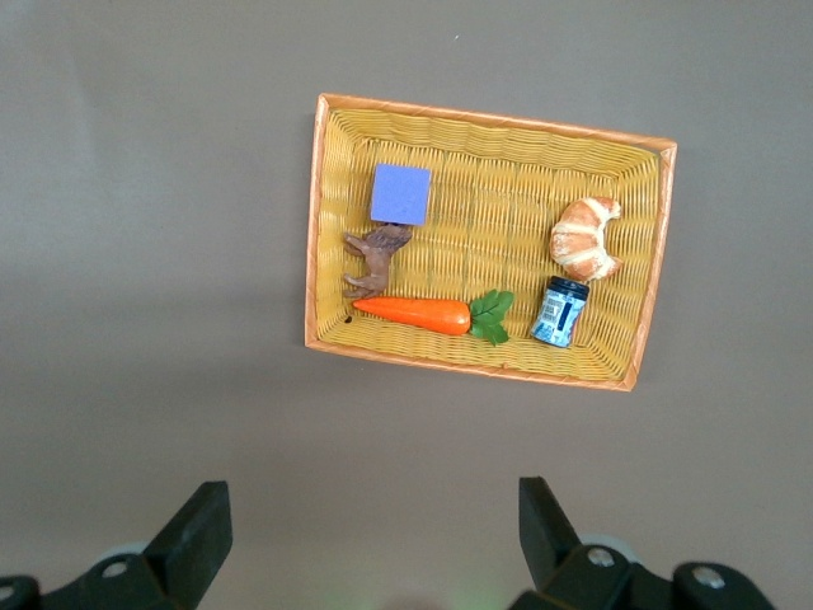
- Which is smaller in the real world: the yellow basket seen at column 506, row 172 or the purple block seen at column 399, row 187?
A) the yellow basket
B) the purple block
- B) the purple block
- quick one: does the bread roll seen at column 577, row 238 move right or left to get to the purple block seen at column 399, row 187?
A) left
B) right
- A) left
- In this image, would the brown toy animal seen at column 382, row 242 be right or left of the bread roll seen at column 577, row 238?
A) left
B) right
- A) left
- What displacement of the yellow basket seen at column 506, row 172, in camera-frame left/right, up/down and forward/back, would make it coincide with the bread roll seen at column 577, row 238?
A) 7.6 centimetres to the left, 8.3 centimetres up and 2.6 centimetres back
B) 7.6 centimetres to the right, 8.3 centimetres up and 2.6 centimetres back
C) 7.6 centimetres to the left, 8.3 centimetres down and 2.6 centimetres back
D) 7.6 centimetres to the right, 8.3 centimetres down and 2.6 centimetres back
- D) 7.6 centimetres to the right, 8.3 centimetres down and 2.6 centimetres back
